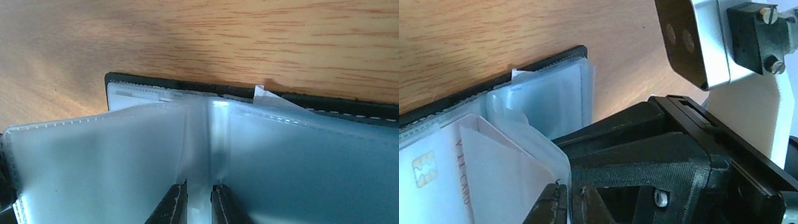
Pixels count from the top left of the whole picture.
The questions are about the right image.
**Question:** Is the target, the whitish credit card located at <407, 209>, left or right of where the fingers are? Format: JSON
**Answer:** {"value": "left"}

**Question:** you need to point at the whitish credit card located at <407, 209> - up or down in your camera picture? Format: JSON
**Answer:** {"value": "down"}

